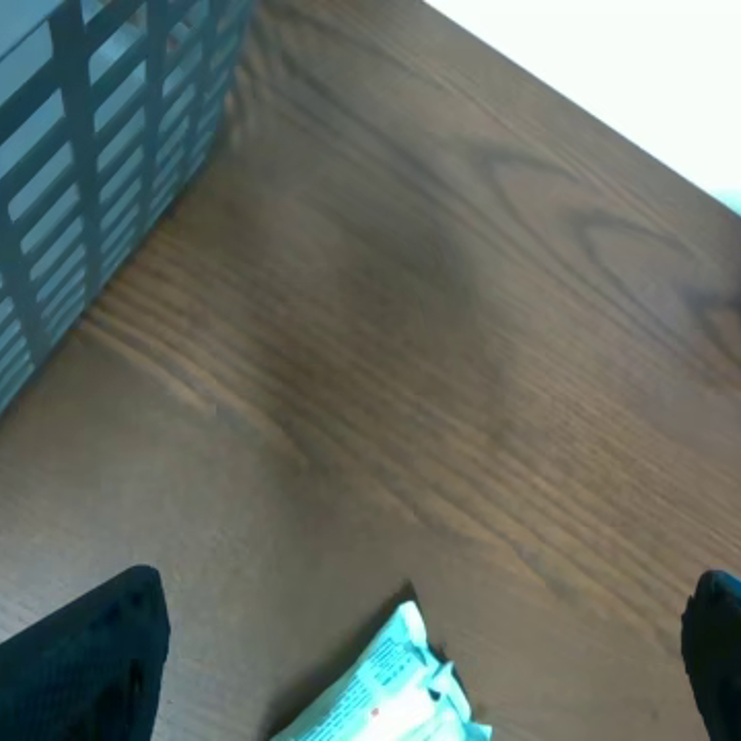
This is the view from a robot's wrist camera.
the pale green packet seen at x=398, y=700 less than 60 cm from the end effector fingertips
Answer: yes
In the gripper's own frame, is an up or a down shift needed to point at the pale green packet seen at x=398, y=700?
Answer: down
